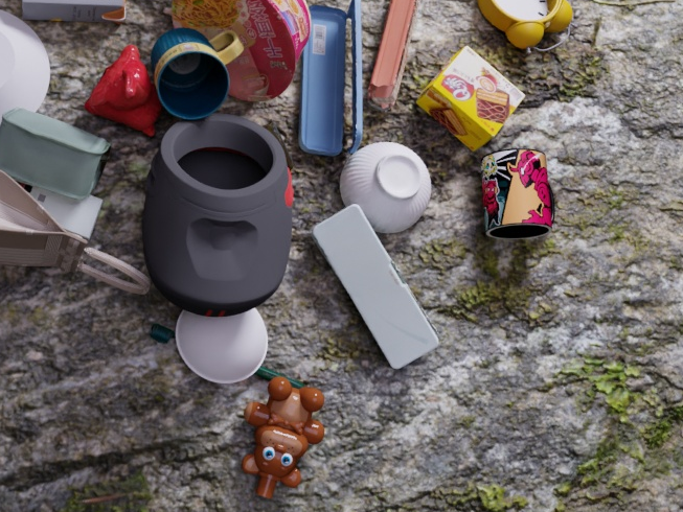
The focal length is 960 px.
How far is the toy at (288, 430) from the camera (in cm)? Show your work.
Edges: (275, 376), (271, 497)
Actual span ≈ 13.5 cm
Span in the image = √((275 − 271)² + (497 − 376)²) = 121 px
Depth = focal length × actual span / span in the image = 960 × 13.5 / 121 = 107.1 cm
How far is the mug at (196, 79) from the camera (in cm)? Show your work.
Edges: (151, 49), (243, 49)
Actual span ≈ 10.8 cm
Span in the image = 243 − 151 = 92 px
Depth = focal length × actual span / span in the image = 960 × 10.8 / 92 = 112.7 cm
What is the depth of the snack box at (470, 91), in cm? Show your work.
Edges: (439, 72), (502, 126)
Actual span ≈ 10.9 cm
Span in the image = √((502 − 439)² + (126 − 72)²) = 83 px
Depth = focal length × actual span / span in the image = 960 × 10.9 / 83 = 126.1 cm
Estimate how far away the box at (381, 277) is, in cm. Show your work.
Edges: (333, 215), (419, 358)
Actual span ≈ 20.1 cm
Span in the image = √((419 − 333)² + (358 − 215)²) = 167 px
Depth = focal length × actual span / span in the image = 960 × 20.1 / 167 = 115.5 cm
